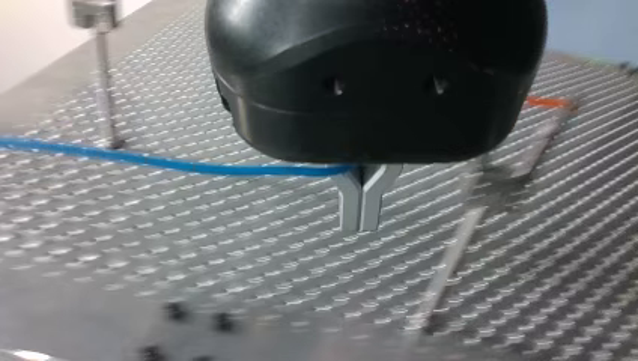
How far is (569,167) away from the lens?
49.7 cm

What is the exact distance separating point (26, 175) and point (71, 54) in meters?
0.232

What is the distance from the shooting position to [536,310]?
0.328 metres

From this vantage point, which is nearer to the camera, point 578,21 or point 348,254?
point 348,254

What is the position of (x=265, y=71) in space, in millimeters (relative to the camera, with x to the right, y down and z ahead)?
(-10, -21, 79)

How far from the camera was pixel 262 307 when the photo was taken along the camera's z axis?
0.294 m

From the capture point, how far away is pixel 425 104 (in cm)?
8.4

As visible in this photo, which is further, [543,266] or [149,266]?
[543,266]

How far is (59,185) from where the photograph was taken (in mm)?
356

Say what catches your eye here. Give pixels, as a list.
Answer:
- thin blue cable (187,163)

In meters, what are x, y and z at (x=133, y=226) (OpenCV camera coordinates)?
(-0.137, 0.026, 0.333)

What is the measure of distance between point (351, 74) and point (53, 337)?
0.258 meters

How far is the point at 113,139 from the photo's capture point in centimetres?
40.2

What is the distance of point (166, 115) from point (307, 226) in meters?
0.204

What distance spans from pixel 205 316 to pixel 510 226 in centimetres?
26.9

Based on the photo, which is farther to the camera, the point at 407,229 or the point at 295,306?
the point at 407,229

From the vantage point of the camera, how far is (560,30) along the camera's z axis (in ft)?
3.441

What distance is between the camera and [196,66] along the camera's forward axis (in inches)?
21.83
